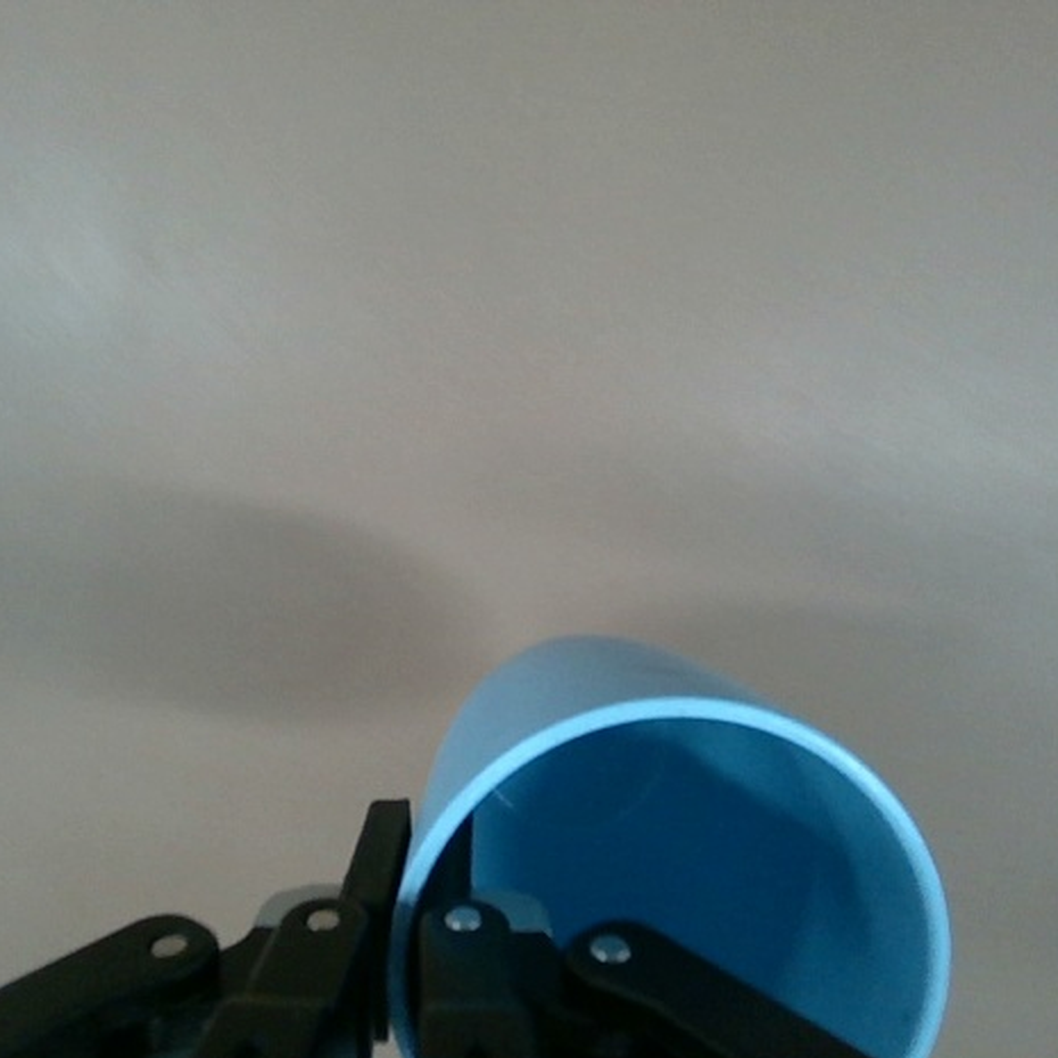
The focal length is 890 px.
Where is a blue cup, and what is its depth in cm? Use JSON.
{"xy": [629, 786], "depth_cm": 23.5}
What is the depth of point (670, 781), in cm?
22.6
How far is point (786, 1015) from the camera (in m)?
0.10
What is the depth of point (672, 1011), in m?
0.10
